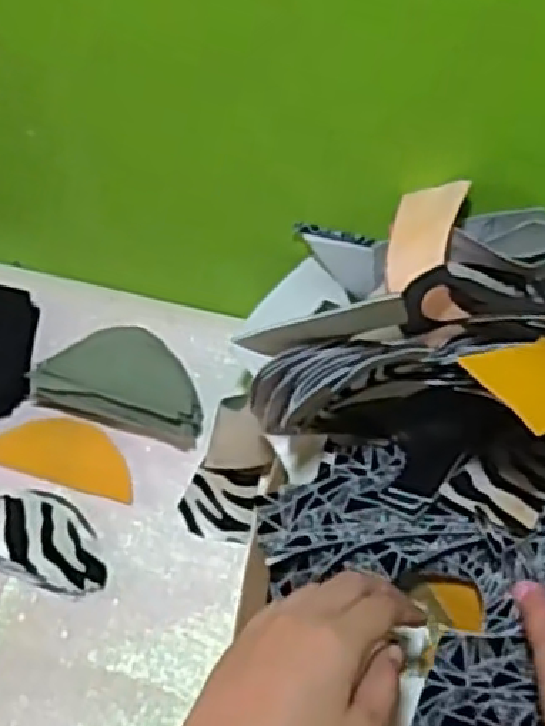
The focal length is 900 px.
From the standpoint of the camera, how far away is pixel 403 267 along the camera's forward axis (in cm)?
53.0

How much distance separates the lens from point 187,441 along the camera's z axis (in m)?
0.651

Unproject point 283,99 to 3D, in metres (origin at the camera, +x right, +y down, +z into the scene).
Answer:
(0.006, -0.164, 0.548)

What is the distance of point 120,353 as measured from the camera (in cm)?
66.7

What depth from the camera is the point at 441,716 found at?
19.51 inches

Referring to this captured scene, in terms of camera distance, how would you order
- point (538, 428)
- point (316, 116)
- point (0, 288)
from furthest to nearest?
point (0, 288) → point (316, 116) → point (538, 428)

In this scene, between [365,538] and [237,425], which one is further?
[237,425]

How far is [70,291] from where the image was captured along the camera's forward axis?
0.737m

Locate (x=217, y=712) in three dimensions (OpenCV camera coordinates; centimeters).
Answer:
(-2.1, 14.0, 38.8)

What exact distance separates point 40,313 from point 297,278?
0.215 meters

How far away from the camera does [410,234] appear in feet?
1.766

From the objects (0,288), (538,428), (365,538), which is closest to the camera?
(538,428)

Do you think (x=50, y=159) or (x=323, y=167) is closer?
(x=323, y=167)

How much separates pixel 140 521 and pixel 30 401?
4.95 inches

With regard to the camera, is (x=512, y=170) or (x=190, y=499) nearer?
(x=512, y=170)

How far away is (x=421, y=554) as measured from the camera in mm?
496

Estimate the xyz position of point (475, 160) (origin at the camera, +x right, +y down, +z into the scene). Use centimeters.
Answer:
(12.5, -12.4, 53.7)

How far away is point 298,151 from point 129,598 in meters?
0.302

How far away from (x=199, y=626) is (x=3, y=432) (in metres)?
0.200

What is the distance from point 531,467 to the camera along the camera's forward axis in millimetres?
498

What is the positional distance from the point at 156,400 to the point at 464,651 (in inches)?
10.61

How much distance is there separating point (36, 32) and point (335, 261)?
0.797ft

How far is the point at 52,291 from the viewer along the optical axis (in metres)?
0.734
